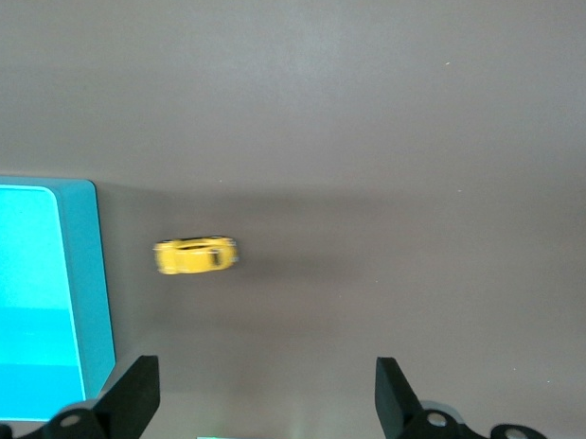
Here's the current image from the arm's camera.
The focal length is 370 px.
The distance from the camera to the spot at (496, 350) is 572 millimeters.
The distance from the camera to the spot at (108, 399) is 114 millimeters.
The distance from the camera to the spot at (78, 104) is 476 millimeters.
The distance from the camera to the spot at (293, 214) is 514 millimeters.
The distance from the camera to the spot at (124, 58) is 461 millimeters.
